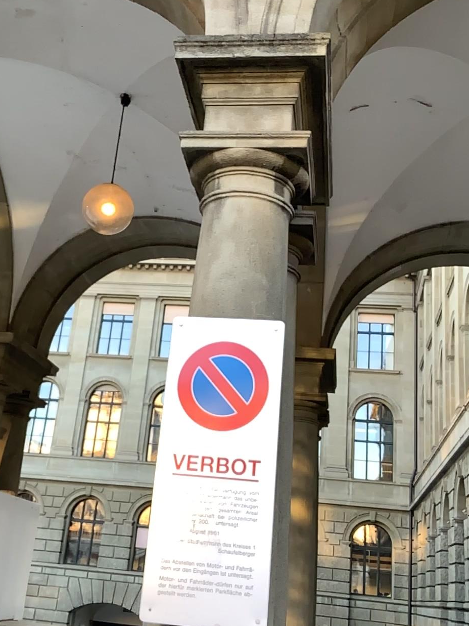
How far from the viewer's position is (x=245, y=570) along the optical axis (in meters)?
2.57

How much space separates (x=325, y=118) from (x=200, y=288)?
1146mm

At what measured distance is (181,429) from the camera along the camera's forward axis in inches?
108

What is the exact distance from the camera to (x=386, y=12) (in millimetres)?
4228

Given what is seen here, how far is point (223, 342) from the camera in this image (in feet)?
9.22

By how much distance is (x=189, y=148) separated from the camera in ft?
10.4

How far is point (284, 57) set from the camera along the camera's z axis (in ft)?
10.4

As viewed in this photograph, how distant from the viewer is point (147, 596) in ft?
8.51

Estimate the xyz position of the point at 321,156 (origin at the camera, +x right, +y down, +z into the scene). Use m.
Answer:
(0.40, -0.71, 3.67)

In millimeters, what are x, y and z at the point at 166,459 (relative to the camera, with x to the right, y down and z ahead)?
(-227, 488, 2708)

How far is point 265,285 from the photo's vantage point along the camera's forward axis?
9.89 feet

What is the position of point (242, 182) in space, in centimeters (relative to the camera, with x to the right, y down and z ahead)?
(3, -50, 310)

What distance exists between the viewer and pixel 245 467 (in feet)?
8.77
